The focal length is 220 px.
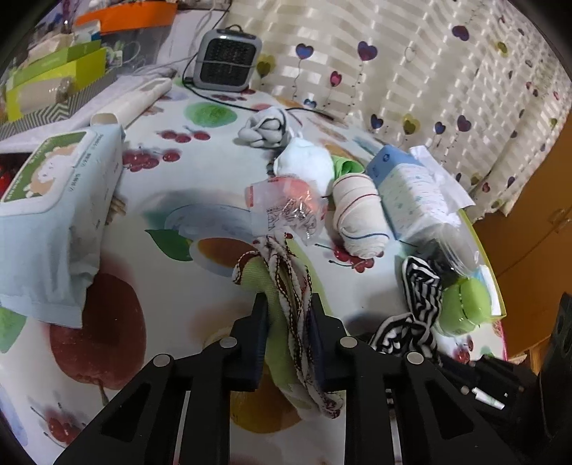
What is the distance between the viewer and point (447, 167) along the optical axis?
2.258 feet

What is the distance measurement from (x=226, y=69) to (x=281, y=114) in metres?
0.222

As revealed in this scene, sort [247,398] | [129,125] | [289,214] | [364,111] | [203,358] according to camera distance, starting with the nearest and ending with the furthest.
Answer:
[203,358], [247,398], [289,214], [129,125], [364,111]

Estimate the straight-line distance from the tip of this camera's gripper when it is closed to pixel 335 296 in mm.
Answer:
60

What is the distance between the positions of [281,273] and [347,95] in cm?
64.2

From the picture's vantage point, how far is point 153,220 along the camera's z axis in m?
0.153

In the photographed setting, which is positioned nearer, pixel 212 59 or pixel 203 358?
pixel 203 358

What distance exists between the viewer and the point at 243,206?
0.194 m

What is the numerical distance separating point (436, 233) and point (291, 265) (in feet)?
0.648

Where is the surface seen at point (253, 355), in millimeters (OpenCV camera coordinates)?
(-12, 42, 74)

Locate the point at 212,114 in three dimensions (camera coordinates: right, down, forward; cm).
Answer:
(-11.0, -19.5, 28.0)

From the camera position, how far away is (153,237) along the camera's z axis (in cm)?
14.6

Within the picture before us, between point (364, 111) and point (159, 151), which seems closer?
point (159, 151)

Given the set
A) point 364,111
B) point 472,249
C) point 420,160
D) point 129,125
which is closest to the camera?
point 129,125

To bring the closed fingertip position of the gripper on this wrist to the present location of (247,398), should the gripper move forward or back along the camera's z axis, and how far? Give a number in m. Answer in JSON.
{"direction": "back", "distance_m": 0.022}

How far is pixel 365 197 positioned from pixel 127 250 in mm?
202

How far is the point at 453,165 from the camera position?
666 millimetres

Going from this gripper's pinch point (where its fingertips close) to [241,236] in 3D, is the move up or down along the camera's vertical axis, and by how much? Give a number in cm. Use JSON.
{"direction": "up", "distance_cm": 4.0}

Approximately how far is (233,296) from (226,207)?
81 mm

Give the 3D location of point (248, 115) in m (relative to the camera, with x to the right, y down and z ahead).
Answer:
(-0.060, -0.207, 0.312)

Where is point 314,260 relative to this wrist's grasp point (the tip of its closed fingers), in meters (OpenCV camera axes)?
(0.025, -0.020, 0.056)

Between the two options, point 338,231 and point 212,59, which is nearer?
point 338,231

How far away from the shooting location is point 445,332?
0.182m

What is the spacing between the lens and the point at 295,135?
226 mm

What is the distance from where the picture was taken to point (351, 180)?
0.648ft

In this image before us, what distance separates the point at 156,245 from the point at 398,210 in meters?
0.260

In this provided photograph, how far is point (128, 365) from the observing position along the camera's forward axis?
92 mm
